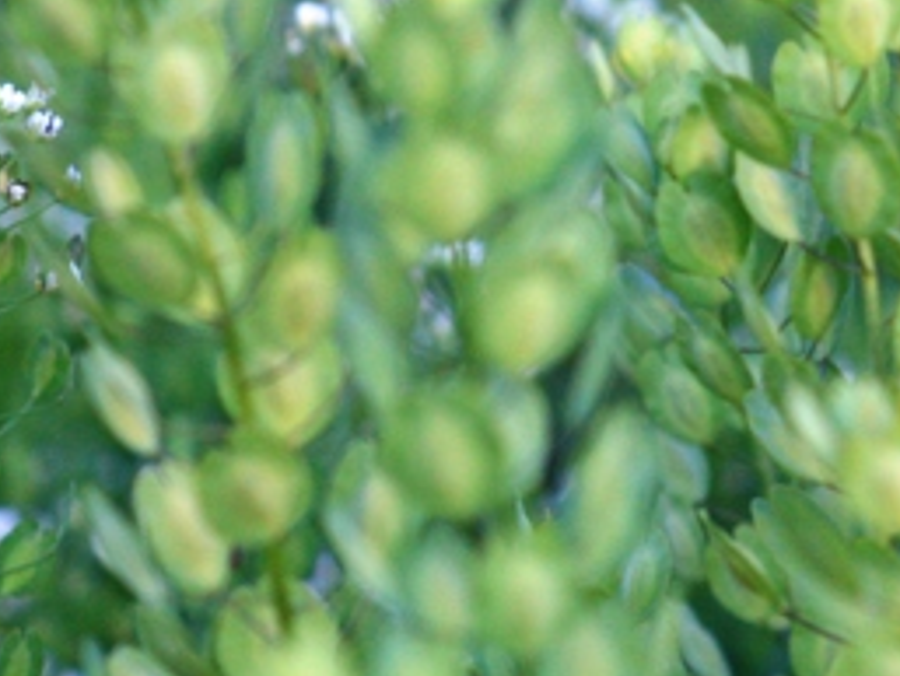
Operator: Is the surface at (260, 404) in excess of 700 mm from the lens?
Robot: no
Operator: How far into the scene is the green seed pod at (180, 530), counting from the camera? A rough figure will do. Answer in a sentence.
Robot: The estimated depth of the green seed pod at (180, 530) from the camera is 285 mm.
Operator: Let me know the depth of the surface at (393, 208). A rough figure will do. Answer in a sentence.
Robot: The surface at (393, 208) lies at roughly 268 mm from the camera.
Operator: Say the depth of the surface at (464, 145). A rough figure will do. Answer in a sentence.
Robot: The surface at (464, 145) sits 265 mm from the camera.
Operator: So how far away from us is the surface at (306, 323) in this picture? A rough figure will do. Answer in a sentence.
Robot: From the lens, the surface at (306, 323) is about 279 mm away.
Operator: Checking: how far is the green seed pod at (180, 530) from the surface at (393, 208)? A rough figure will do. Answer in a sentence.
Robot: The segment joining the green seed pod at (180, 530) and the surface at (393, 208) has a length of 37 mm.
